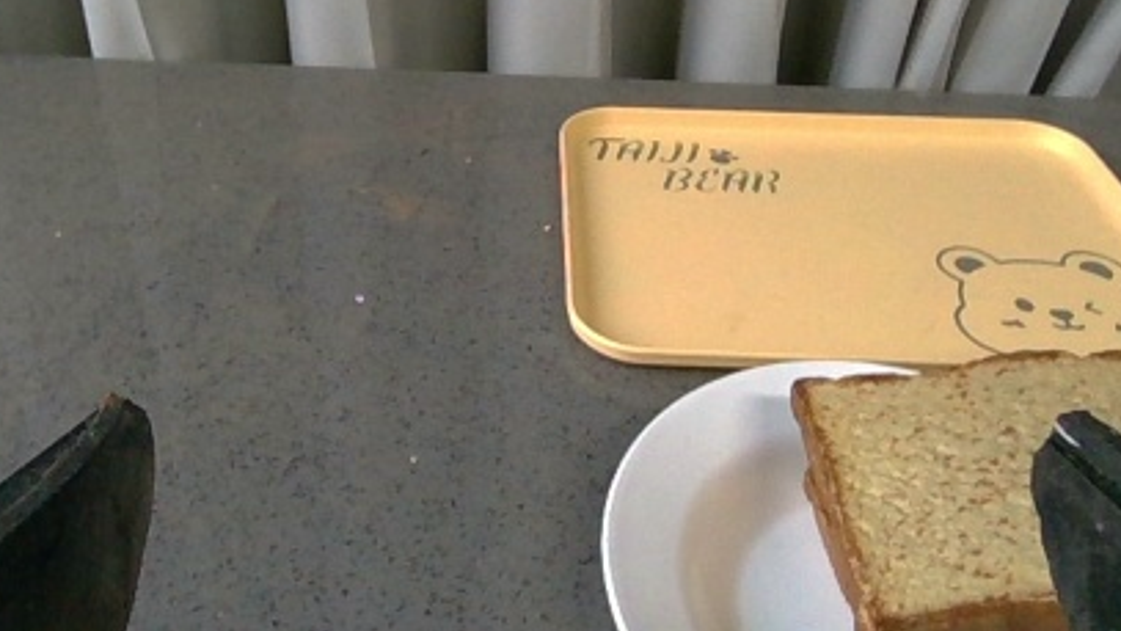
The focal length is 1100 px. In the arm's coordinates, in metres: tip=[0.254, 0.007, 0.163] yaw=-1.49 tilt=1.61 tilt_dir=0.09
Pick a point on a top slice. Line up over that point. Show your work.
Top slice: at (973, 467)
Spot straight below the gripper: below the image
Error right in the image ≈ 0.149 m
Error up in the image ≈ 0.188 m
Image right, in the arm's axes = (cos(yaw), sin(yaw)) = (cos(-1.49), sin(-1.49)) = (0.081, -0.997)
Image up, in the arm's axes = (-sin(yaw), cos(yaw)) = (0.997, 0.081)
Move = error right × image right + error up × image up = 0.149 × (0.081, -0.997) + 0.188 × (0.997, 0.081) = (0.200, -0.133) m
New position = tip + move = (0.254, 0.007) + (0.200, -0.133) = (0.454, -0.126) m
Distance to move = √(0.200² + (-0.133)²) = 0.240 m
Lined up before moving (within 0.02 m)? 0.240 ≥ 0.02, so no
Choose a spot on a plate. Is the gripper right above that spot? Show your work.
Plate: at (709, 593)
Spot straight below the gripper: below the image
Error right in the image ≈ 0.072 m
Error up in the image ≈ 0.186 m
Image right, in the arm's axes = (cos(yaw), sin(yaw)) = (cos(-1.49), sin(-1.49)) = (0.081, -0.997)
Image up, in the arm's axes = (-sin(yaw), cos(yaw)) = (0.997, 0.081)
Move = error right × image right + error up × image up = 0.072 × (0.081, -0.997) + 0.186 × (0.997, 0.081) = (0.191, -0.057) m
New position = tip + move = (0.254, 0.007) + (0.191, -0.057) = (0.445, -0.050) m
Distance to move = √(0.191² + (-0.057)²) = 0.199 m
Lined up (within 0.02 m)? 0.199 ≥ 0.02, so no
